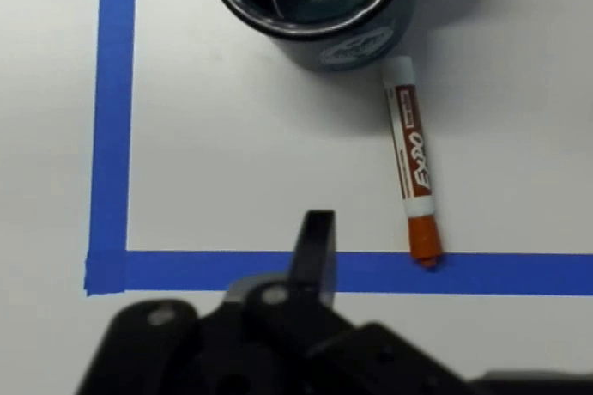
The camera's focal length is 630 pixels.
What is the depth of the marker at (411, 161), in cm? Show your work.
Actual span ≈ 12.6 cm
Opposite edges: (395, 56), (428, 268)
Span in the image = √((428 − 395)² + (268 − 56)²) = 215 px
Depth = focal length × actual span / span in the image = 630 × 12.6 / 215 = 36.9 cm
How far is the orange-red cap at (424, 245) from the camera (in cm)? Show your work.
Actual span ≈ 3.0 cm
Opposite edges: (419, 216), (429, 266)
Span in the image = √((429 − 419)² + (266 − 216)²) = 51 px
Depth = focal length × actual span / span in the image = 630 × 3.0 / 51 = 37.1 cm
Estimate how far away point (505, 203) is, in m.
0.369
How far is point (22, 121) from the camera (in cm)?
39.8
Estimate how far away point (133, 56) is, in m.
0.393
